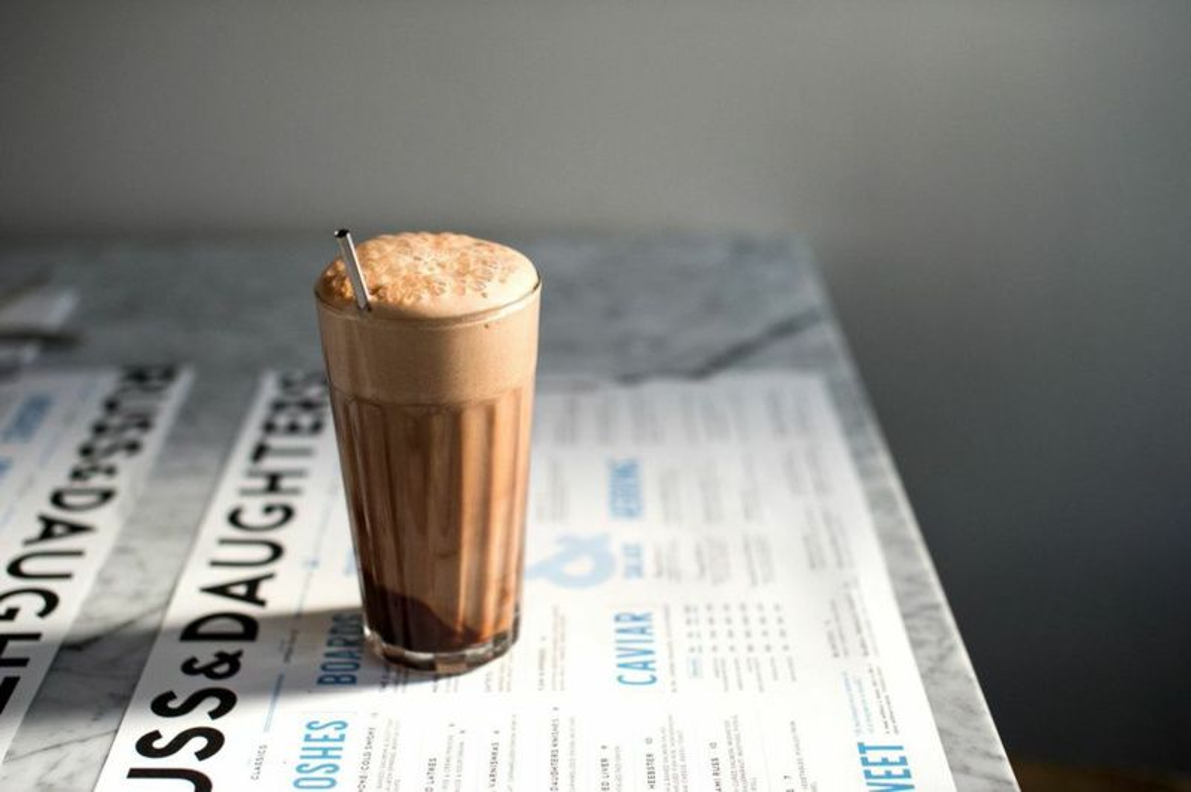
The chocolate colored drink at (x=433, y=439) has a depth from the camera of 76.3 cm.
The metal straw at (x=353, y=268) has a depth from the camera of 73.4 cm.
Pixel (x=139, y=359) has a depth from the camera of 109.0 cm.
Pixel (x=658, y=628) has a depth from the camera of 84.4 cm.
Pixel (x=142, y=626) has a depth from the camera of 84.7 cm.
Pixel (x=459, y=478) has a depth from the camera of 77.6 cm.
